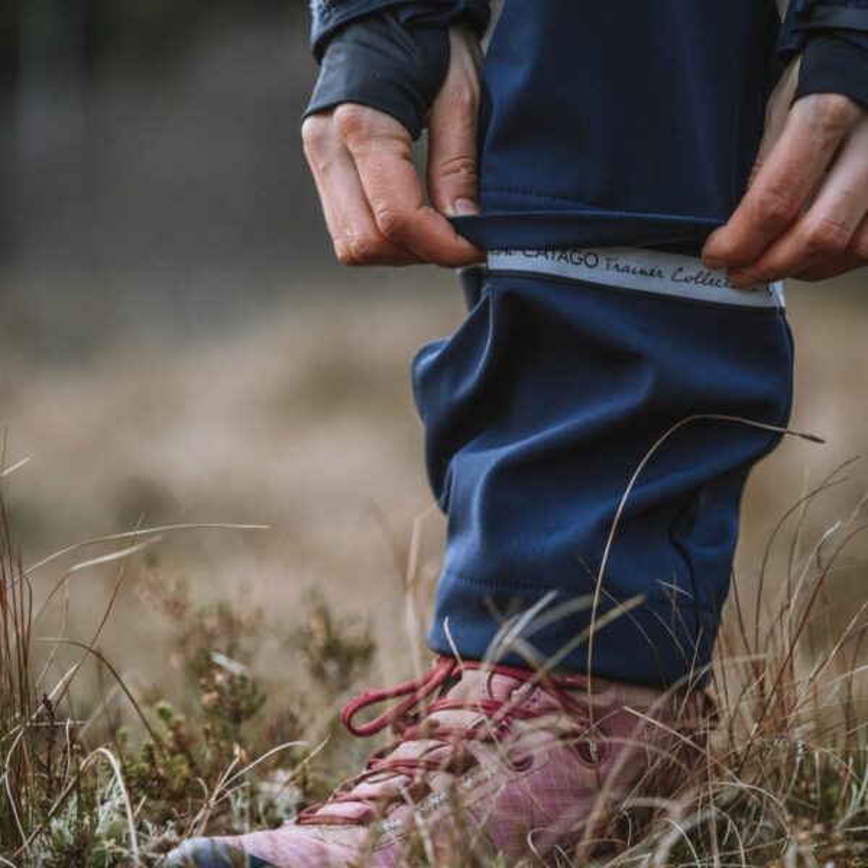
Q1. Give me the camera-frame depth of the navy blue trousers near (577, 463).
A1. Estimated at 37.9in.

